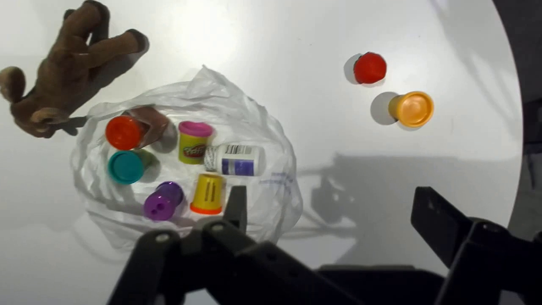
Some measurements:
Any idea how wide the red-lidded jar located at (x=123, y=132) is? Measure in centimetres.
around 5.2 cm
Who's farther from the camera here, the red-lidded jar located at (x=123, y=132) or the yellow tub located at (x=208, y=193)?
the yellow tub
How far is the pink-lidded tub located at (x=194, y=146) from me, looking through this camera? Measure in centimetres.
around 46.3 cm
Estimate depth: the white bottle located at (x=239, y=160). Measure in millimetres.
around 455 mm
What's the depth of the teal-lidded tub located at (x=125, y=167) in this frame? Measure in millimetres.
around 459 mm
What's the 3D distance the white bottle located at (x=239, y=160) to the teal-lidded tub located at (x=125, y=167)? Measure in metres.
around 0.169 m
